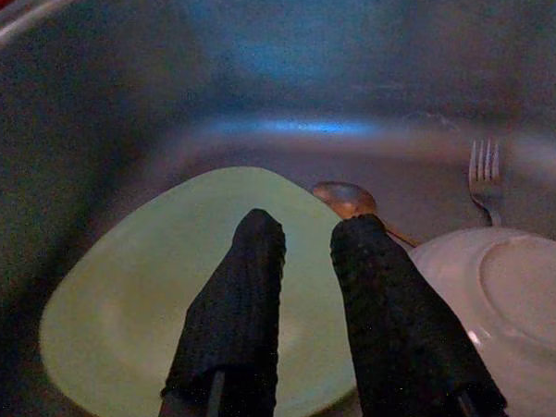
[request] Let me know the depth of the surface at [240, 24]. (in centimetres)
[reply] 30.8
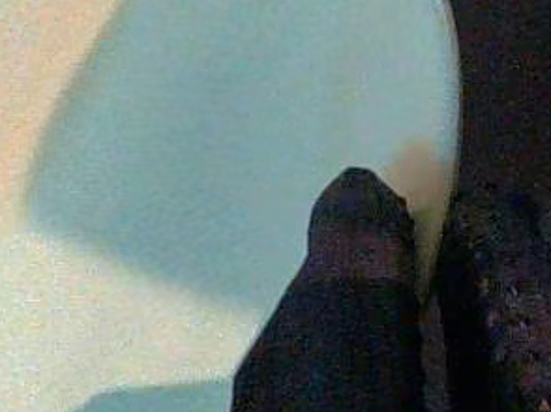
[request] Let me know the depth of the surface at [193, 81]. (in centimetres)
[reply] 15.2
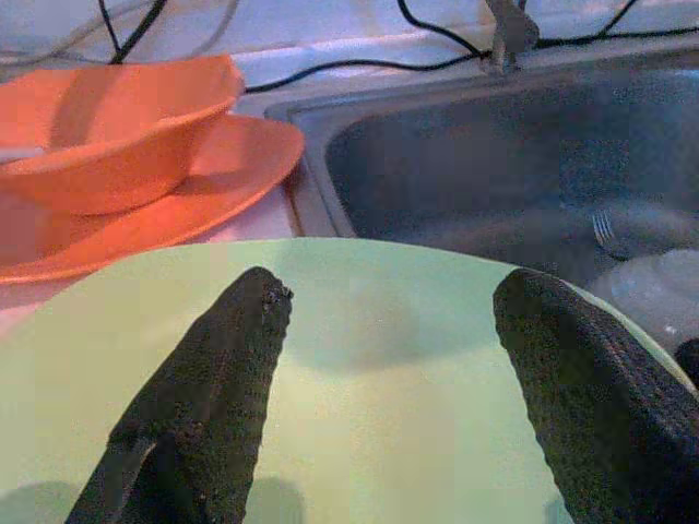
[request] Let me know the depth of the surface at [552, 441]. (in centimetres)
[reply] 8.0
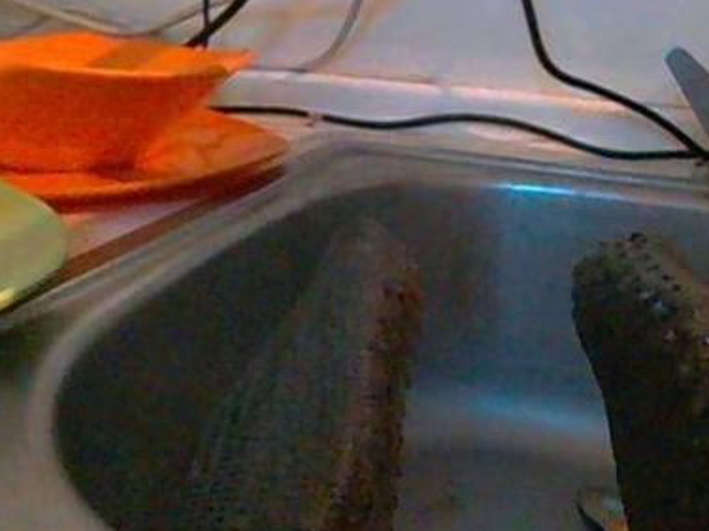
[request] Let me know the depth of the surface at [474, 25]. (in centimetres)
[reply] 52.5
